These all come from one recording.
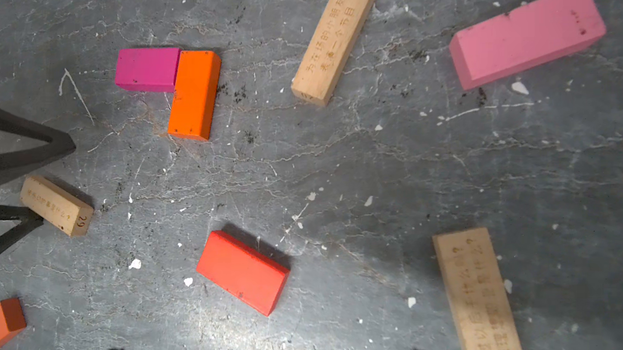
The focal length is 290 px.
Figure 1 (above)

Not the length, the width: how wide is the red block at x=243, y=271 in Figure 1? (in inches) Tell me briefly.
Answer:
I'd say 1.3 inches.
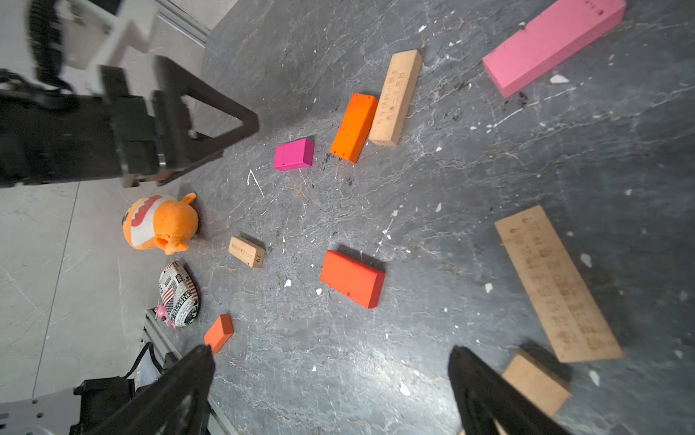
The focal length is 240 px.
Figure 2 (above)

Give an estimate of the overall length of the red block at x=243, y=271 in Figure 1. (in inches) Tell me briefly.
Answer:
About 2.4 inches, I think.
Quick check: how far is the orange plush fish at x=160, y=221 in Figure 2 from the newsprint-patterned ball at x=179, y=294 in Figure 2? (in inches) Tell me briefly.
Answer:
I'd say 5.3 inches.
